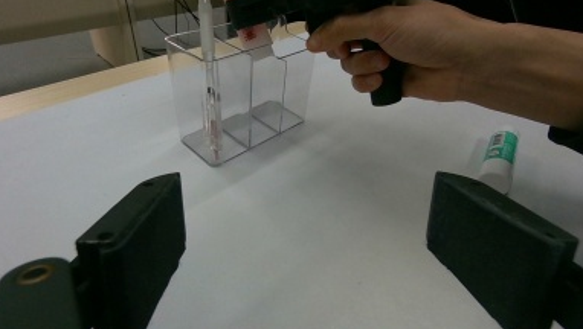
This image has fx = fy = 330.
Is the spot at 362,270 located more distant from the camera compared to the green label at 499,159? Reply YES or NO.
NO
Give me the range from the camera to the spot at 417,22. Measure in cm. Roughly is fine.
I'd estimate 22 cm.
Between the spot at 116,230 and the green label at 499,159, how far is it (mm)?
It's about 331 mm.
